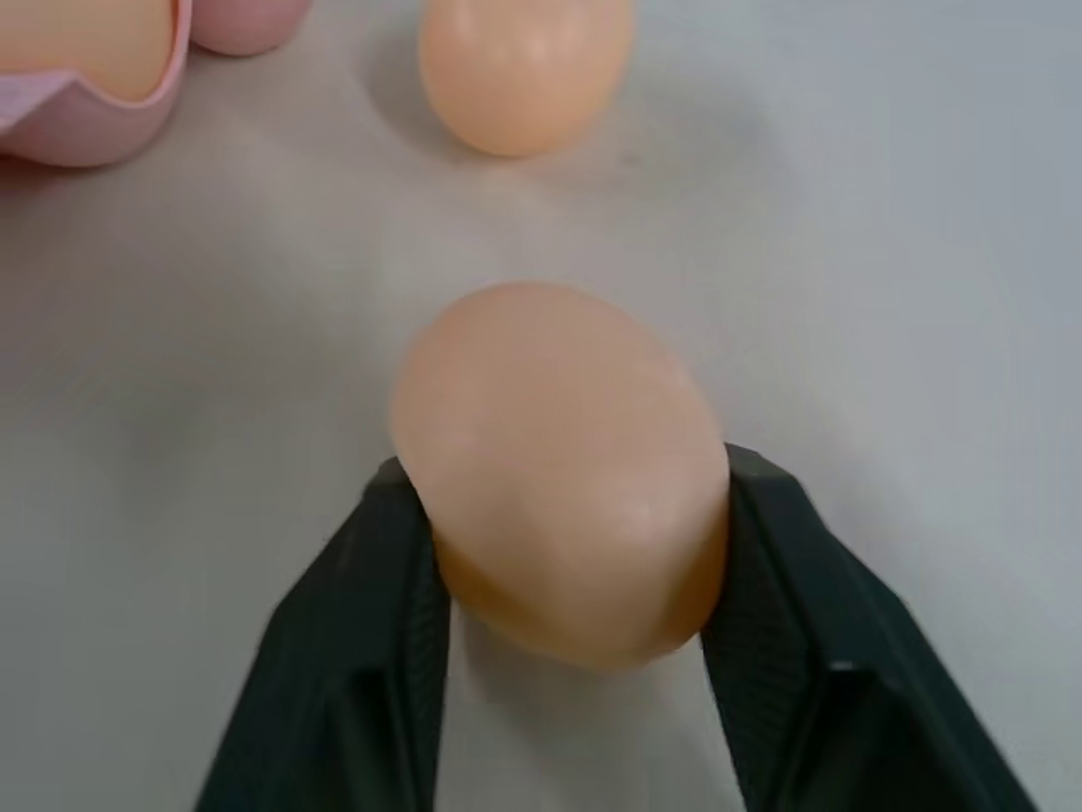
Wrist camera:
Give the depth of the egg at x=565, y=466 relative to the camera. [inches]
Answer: 2.7 in
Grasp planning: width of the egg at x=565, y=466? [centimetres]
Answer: 3.6 cm
